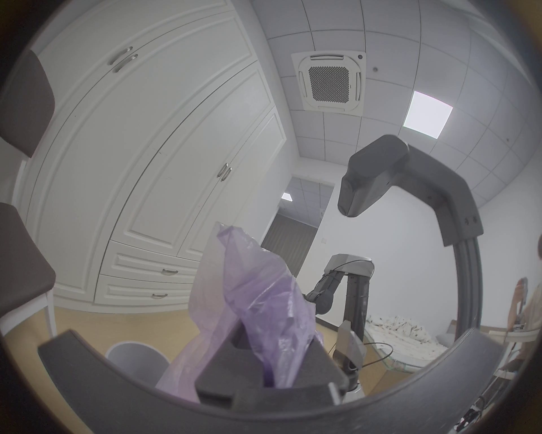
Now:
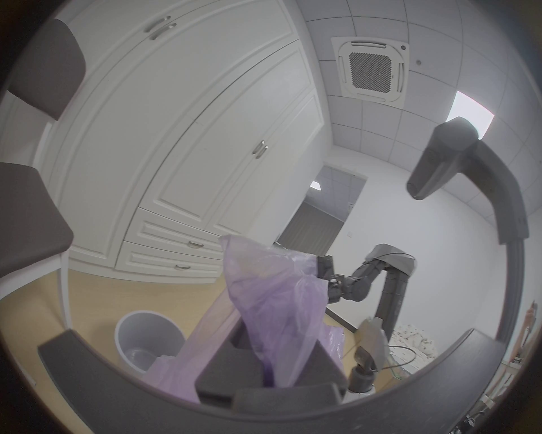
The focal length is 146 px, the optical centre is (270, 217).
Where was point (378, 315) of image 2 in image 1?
[346, 318]
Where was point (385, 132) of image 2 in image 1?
[347, 141]
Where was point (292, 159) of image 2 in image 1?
[258, 177]
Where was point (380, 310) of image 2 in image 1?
[347, 313]
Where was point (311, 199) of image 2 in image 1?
[284, 210]
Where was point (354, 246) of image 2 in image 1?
[329, 252]
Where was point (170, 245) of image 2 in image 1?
[144, 274]
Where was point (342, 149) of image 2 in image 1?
[308, 160]
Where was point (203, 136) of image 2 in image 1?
[167, 165]
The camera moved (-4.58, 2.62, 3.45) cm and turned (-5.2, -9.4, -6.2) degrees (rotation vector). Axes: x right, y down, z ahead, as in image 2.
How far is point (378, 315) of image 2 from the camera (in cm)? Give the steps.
Match in image 1: (346, 318)
Lens distortion: too large to triangulate
Depth ≈ 29.6 cm
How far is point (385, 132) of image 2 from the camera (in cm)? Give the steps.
Match in image 1: (347, 141)
Lens distortion: too large to triangulate
Depth ≈ 172.0 cm
